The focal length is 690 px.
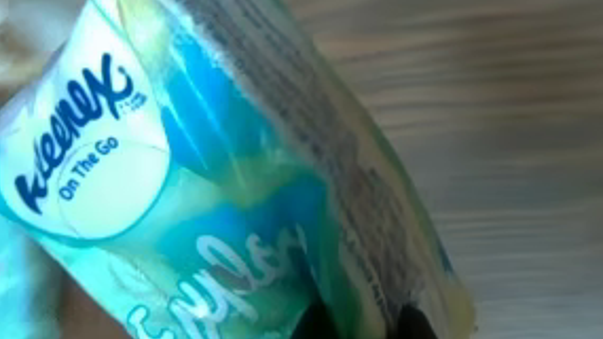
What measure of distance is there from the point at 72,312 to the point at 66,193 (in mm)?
310

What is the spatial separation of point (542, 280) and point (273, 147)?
0.247 m

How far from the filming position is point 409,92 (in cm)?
29.7

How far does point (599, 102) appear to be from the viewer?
27.3cm

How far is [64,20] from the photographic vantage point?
12.65 inches

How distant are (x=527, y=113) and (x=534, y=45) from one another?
0.095 feet

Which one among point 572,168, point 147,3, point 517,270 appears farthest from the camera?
point 517,270

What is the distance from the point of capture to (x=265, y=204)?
0.294ft

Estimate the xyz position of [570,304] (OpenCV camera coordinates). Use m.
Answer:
(0.120, 0.060, 0.302)

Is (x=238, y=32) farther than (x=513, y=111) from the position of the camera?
No

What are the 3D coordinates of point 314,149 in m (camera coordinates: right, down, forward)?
(0.002, -0.003, 0.093)

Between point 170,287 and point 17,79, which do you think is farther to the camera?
point 17,79

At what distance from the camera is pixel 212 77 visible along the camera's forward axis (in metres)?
0.085

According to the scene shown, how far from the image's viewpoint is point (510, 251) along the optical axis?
303 millimetres

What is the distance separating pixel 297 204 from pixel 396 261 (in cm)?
2.0

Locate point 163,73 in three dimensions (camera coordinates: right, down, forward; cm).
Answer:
(-1.7, -1.2, 8.6)

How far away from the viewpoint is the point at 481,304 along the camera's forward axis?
31.5cm

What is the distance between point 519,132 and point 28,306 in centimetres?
24.8

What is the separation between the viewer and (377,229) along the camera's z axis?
0.100 meters

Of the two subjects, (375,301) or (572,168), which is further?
(572,168)

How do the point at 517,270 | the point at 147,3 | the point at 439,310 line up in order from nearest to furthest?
the point at 147,3
the point at 439,310
the point at 517,270

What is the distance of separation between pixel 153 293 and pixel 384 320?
33 millimetres

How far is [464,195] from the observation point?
30.3 cm
